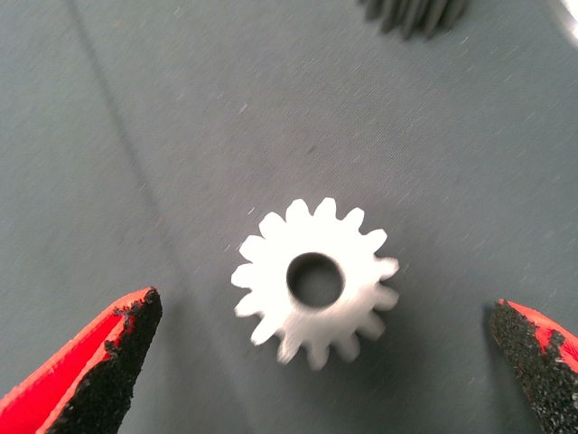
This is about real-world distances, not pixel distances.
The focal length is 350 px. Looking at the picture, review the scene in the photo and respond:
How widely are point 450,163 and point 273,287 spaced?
7.4cm

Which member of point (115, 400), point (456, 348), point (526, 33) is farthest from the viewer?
point (526, 33)

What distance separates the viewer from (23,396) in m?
0.059

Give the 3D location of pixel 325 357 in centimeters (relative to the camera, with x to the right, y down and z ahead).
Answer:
(0.7, 3.3, 8.5)

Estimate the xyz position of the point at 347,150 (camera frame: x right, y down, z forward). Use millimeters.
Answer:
(18, -24, 121)

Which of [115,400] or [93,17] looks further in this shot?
[93,17]

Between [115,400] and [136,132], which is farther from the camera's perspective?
[136,132]

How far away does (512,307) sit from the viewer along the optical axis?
8.9 cm

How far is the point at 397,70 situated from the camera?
0.126m

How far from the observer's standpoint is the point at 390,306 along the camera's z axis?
0.086 m

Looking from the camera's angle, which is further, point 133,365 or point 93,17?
point 93,17

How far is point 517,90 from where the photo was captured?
0.121 m

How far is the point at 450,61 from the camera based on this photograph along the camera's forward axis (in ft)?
0.411

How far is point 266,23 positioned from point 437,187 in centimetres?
8.8

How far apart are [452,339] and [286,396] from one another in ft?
0.174

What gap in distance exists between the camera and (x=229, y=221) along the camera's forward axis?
0.118 m

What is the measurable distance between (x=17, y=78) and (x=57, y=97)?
2.0 centimetres

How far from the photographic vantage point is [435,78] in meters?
0.124

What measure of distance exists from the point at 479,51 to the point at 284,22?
2.84 inches

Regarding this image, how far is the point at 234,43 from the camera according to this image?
0.132m

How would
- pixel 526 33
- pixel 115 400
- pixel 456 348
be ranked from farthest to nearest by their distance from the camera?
pixel 526 33 → pixel 456 348 → pixel 115 400

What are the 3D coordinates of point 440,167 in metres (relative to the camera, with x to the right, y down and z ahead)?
(0.049, -0.018, 0.117)

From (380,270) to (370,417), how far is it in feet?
0.157
